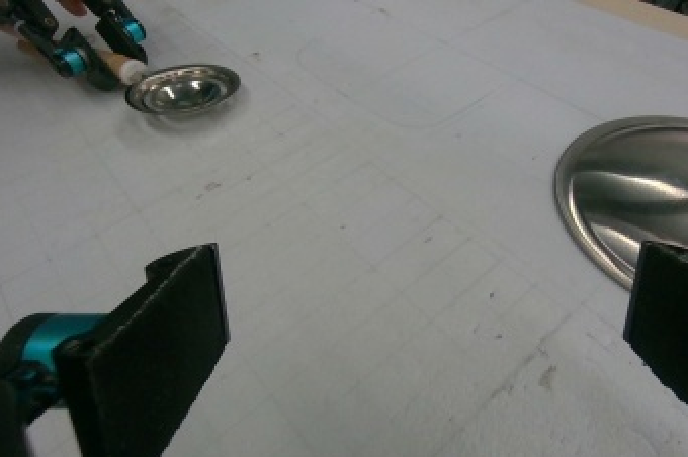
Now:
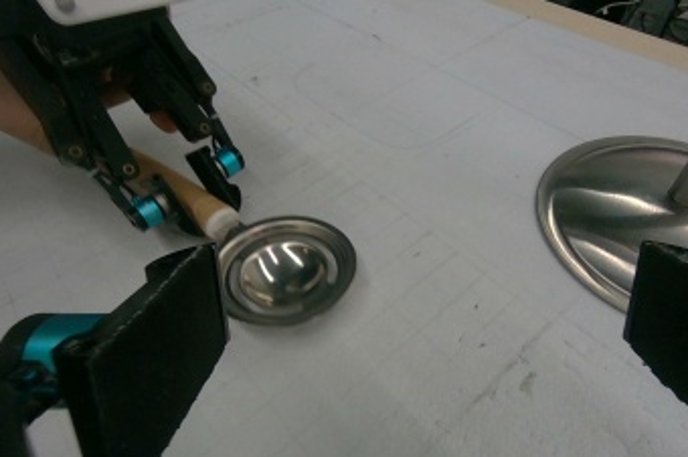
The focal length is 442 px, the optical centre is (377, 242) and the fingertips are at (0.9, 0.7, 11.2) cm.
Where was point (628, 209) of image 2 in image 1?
[654, 193]
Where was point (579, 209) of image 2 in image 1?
[601, 193]
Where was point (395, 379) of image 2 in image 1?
[406, 372]
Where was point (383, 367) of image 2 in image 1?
[393, 359]
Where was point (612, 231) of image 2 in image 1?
[636, 217]
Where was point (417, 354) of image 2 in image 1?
[429, 346]
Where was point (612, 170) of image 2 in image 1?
[636, 152]
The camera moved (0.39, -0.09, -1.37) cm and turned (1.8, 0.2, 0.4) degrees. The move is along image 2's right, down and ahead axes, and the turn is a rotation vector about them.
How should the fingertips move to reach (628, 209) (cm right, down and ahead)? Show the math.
Same point in image 1: (654, 193)
Lens distortion: small
Corrected for the turn = (654, 193) rotated by (-1.8, -0.2, -0.4) degrees = (651, 205)
Shift in x = 651 - 628 = 23 px
Pixels from centre = 651 - 377 = 274 px
Depth = (focal length · move right - pixels from centre · move ahead) / shift = (442 · 0.39 - 274 · (-1.37)) / 23 = (172.38 - (-375.38)) / 23 = 547.76 / 23 = 23.8 cm
Right of the camera = (x - centre x) · depth / focal length = (628 - 377) · 23.8 / 442 = 13.5 cm
Down from the camera = (y - centre y) · depth / focal length = (209 - 242) · 23.8 / 442 = -1.8 cm
Offset = (right, down, depth) - fingertips = (13.5, -1.8, 23.8) - (0.9, 0.7, 11.2) = (12.6, -2.5, 12.6) cm
Between the fingers? no
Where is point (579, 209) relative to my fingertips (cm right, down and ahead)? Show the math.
Same point in image 1: (601, 193)
Lens distortion: small
Corrected for the turn = (601, 193) rotated by (-1.8, -0.2, -0.4) degrees = (598, 206)
Shift in x = 598 - 579 = 19 px
Pixels from centre = 598 - 377 = 221 px
Depth = (focal length · move right - pixels from centre · move ahead) / shift = (442 · 0.39 - 221 · (-1.37)) / 19 = (172.38 - (-302.77)) / 19 = 475.15 / 19 = 25.0 cm
Right of the camera = (x - centre x) · depth / focal length = (579 - 377) · 25.0 / 442 = 11.4 cm
Down from the camera = (y - centre y) · depth / focal length = (209 - 242) · 25.0 / 442 = -1.9 cm
Offset = (right, down, depth) - fingertips = (11.4, -1.9, 25.0) - (0.9, 0.7, 11.2) = (10.5, -2.6, 13.8) cm
Between the fingers? no
